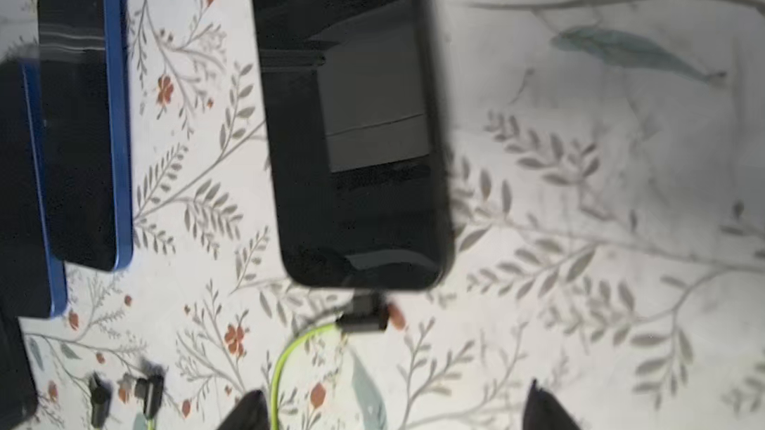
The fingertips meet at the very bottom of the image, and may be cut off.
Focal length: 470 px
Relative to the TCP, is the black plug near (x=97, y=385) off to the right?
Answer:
no
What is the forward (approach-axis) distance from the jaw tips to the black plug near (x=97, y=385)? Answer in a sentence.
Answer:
In the pointing direction, the distance still to close between the jaws and the black plug near (x=97, y=385) is 0.118 meters.
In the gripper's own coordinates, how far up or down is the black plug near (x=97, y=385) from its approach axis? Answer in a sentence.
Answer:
The up/down offset of the black plug near (x=97, y=385) from the tool axis, in the end effector's frame, is 0.139 meters down.
